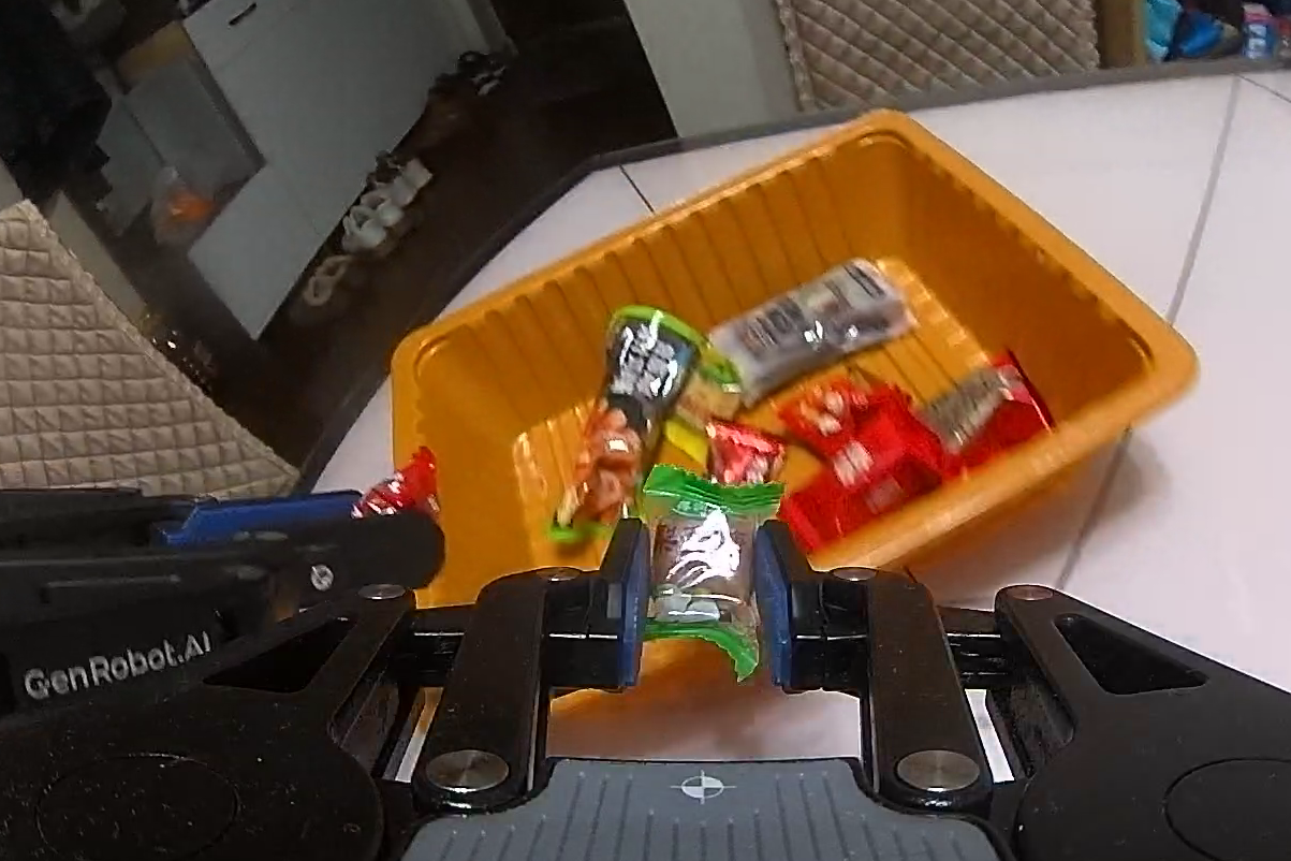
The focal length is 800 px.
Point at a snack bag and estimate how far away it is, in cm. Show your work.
Position in the image: (651, 347)
Endpoints: (587, 416), (656, 447)
Apparent size = sqrt((656 - 587)^2 + (447 - 416)^2) = 76 px
Real size ≈ 3.2 cm
Distance = focal length * real size / apparent size = 800 * 3.2 / 76 = 33.7 cm
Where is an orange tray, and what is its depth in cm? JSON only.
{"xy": [497, 385], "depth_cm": 38.1}
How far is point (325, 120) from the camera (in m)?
2.211
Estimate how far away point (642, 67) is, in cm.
250.2
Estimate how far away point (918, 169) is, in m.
0.353
